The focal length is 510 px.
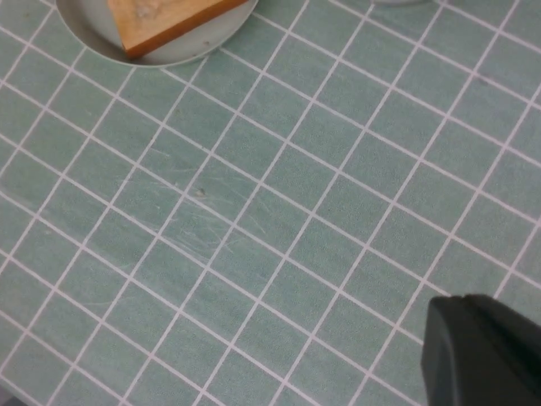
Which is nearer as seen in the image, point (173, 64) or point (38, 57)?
point (173, 64)

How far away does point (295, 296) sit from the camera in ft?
1.299

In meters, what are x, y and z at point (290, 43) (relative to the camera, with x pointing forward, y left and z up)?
(0.433, -0.017, 0.134)

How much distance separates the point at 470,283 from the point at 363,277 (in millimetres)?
79

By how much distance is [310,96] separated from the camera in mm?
423

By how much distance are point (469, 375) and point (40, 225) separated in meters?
0.407

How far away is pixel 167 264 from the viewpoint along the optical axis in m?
0.410

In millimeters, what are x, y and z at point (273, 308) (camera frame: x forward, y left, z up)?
(396, -2, -82)

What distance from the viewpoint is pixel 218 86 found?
17.00 inches

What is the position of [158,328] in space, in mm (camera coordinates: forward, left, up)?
(401, 89, -99)

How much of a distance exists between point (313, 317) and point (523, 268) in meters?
0.160

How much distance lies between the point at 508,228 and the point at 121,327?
30.8 centimetres

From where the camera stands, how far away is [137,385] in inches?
15.57

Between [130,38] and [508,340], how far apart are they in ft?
1.325

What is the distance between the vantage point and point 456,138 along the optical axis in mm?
406

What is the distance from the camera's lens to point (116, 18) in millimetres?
430

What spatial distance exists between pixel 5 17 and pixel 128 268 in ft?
0.848

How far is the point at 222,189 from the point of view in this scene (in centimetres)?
41.6

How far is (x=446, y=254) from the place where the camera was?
0.392 m
